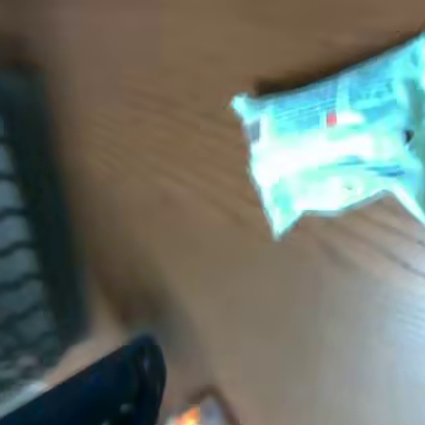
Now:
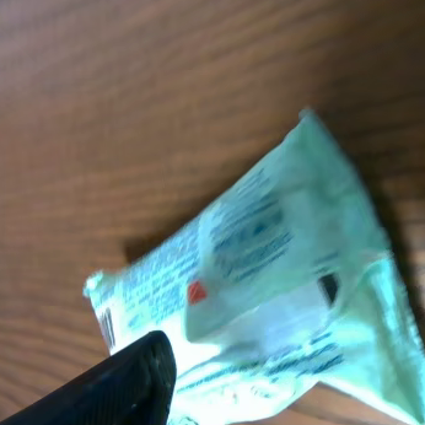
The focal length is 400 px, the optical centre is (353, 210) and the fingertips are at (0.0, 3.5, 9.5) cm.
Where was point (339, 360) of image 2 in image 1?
[401, 173]
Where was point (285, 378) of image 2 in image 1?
[366, 176]
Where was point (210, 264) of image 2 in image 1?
[345, 108]
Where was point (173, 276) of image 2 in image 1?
[317, 110]
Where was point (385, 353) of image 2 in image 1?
[423, 181]
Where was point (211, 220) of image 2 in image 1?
[349, 82]
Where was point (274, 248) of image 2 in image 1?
[385, 108]
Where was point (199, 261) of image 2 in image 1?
[337, 105]
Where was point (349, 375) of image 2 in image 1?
[403, 184]
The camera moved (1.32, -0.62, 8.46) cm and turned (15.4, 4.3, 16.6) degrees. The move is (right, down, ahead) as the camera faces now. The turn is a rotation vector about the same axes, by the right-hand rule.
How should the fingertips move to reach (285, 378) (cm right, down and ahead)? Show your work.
Same point in image 1: (366, 176)
Lens distortion: small
Without the rotation = (366, 176) rotated by (-15.4, -4.3, -16.6) degrees = (341, 285)
Shift in y = 285 − 378 = -93 px
Pixels from centre = 285 − 210 = 75 px
Depth = (focal length × move down − pixels from centre × move ahead) / shift = (400 × (-0.62) − 75 × 8.46) / (-93) = (-248 − 634.5) / (-93) = -882.5 / (-93) = 9.5 cm
Right of the camera = (x − centre x) × depth / focal length = (285 − 353) × 9.5 / 400 = -1.6 cm
Down from the camera = (y − centre y) × depth / focal length = (378 − 210) × 9.5 / 400 = 4.0 cm
From the fingertips = (right, down, depth) − fingertips = (-1.6, 4.0, 9.5) − (0.0, 3.5, 9.5) = (-1.6, 0.5, 0.0) cm
Between the fingers? yes
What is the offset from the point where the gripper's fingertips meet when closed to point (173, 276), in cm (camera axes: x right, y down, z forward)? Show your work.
Same point in image 1: (317, 110)
Lens distortion: small
Without the rotation = (317, 110) rotated by (-15.4, -4.3, -16.6) degrees = (277, 236)
Shift in x = 277 − 173 = 104 px
Pixels from centre = 277 − 353 = -76 px
Depth = (focal length × move right − pixels from centre × move ahead) / shift = (400 × 1.32 − (-76) × 8.46) / 104 = (528 − (-642.96)) / 104 = 1170.96 / 104 = 11.3 cm
Right of the camera = (x − centre x) × depth / focal length = (173 − 353) × 11.3 / 400 = -5.1 cm
Down from the camera = (y − centre y) × depth / focal length = (276 − 210) × 11.3 / 400 = 1.9 cm
From the fingertips = (right, down, depth) − fingertips = (-5.1, 1.9, 11.3) − (0.0, 3.5, 9.5) = (-5.1, -1.6, 1.8) cm
Between the fingers? no
